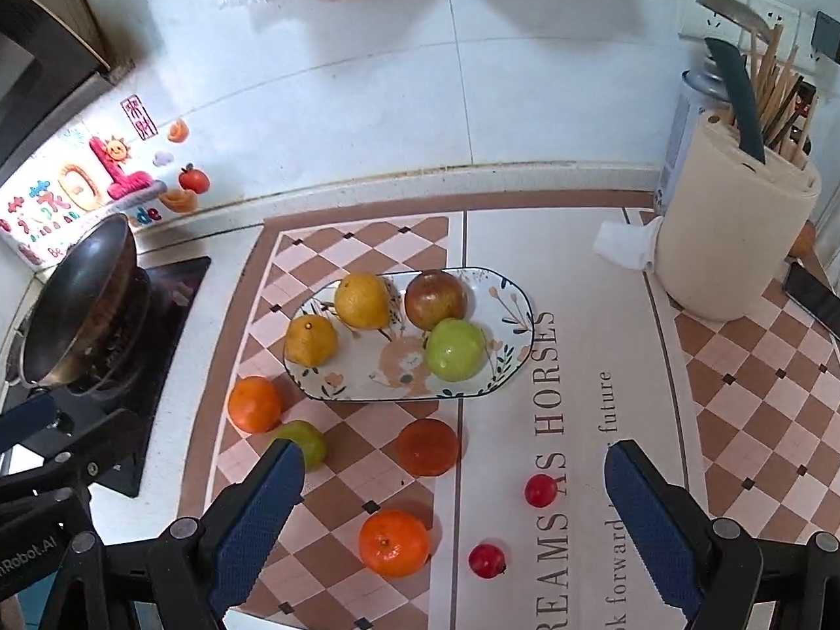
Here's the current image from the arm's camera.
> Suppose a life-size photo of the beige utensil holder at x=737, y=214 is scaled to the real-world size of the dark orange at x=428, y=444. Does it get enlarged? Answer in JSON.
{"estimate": "no"}
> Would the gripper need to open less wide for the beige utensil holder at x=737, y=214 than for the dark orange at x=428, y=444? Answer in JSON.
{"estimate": "no"}
